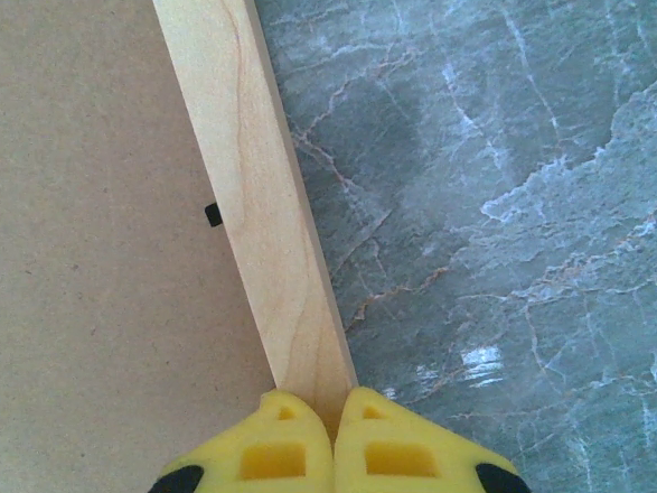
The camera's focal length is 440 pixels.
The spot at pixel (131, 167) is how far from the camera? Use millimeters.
Somewhere near 95 mm.

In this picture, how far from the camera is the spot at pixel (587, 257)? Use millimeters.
Somewhere near 96 mm.

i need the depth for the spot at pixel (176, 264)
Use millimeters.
I'd estimate 99 mm.

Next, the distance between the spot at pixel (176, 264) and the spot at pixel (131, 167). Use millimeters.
Roughly 23 mm.

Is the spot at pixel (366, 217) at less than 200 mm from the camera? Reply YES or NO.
YES.

